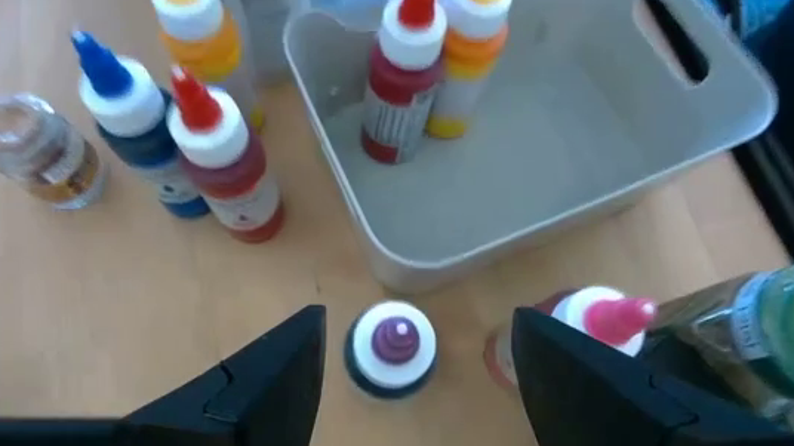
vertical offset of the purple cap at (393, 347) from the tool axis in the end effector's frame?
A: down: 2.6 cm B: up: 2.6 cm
A
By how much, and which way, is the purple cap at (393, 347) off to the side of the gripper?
left: 0.4 cm
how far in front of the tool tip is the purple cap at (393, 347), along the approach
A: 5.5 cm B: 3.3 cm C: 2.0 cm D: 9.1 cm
B
